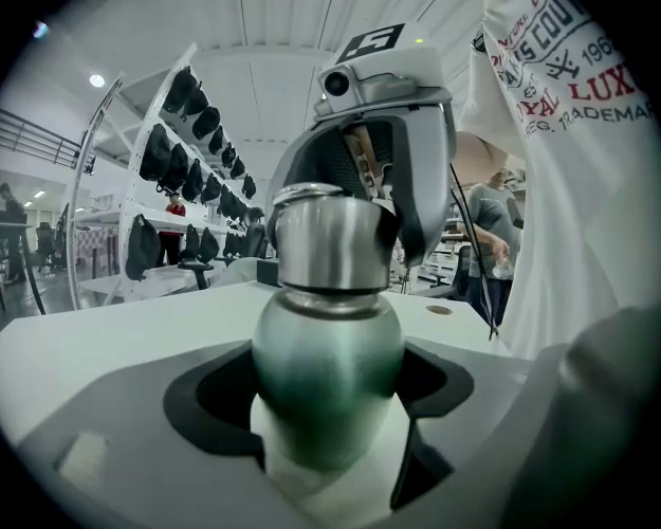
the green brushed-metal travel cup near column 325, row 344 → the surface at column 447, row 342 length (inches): 9.6
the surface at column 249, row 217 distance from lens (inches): 38.6
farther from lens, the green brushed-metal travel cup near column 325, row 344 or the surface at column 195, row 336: surface at column 195, row 336
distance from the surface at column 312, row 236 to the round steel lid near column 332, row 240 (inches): 0.3
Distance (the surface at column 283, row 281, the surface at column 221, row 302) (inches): 12.2
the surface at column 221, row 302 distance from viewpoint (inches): 11.5
